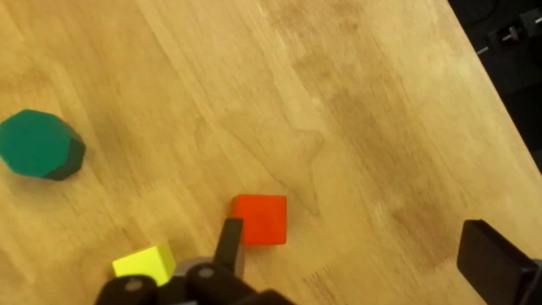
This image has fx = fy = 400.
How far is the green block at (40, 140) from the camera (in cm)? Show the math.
True size ≈ 3.7 cm
Edge pixels: (33, 177), (46, 112)
Size in the image = √((46 - 33)² + (177 - 112)²) = 66 px
Distance = focal length · true size / size in the image = 400 · 3.7 / 66 = 22.4 cm
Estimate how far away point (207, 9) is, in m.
0.292
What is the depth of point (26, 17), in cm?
26.7
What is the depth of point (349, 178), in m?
0.308
